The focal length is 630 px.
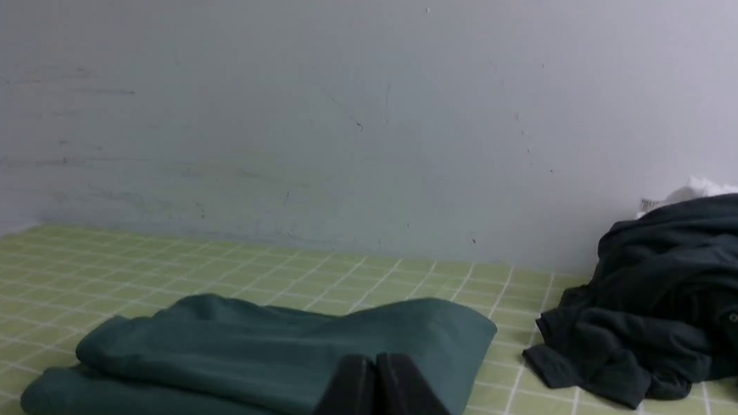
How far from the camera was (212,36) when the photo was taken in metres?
0.832

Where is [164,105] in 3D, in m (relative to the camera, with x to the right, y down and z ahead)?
(-0.290, -0.144, 0.902)

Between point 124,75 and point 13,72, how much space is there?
204mm

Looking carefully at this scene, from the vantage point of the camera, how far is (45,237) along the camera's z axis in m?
0.972

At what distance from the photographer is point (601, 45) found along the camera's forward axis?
2.220 ft

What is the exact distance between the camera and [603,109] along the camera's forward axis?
2.303ft

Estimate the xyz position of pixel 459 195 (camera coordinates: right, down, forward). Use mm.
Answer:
(113, -15, 794)

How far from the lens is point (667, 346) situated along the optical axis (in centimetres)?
49.1

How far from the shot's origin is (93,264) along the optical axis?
834 mm

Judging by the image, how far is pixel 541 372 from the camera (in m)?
0.511

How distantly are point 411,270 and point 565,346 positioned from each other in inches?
10.56

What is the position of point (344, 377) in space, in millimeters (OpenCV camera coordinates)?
(-4, 28, 102)

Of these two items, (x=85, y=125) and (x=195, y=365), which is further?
(x=85, y=125)

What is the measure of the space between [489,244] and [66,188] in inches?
27.26

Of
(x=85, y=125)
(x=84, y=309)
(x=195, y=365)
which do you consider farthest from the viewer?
(x=85, y=125)

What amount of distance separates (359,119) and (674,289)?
0.433m

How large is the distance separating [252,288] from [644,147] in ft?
1.507

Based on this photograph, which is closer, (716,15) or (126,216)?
(716,15)

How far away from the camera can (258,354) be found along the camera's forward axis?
19.99 inches

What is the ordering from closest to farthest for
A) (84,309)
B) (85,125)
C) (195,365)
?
(195,365) < (84,309) < (85,125)

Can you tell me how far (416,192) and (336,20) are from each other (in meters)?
0.231

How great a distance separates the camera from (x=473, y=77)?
29.05 inches
